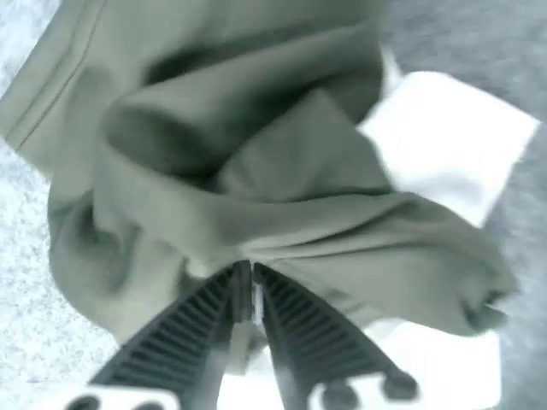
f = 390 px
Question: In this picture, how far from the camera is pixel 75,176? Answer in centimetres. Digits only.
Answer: 18.0

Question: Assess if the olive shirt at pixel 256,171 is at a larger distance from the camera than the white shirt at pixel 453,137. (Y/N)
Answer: N

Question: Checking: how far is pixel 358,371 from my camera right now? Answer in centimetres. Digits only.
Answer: 8.4

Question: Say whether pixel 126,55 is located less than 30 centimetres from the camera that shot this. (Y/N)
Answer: Y

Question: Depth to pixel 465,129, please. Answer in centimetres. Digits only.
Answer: 16.4

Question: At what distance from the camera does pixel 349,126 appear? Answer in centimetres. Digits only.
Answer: 15.1

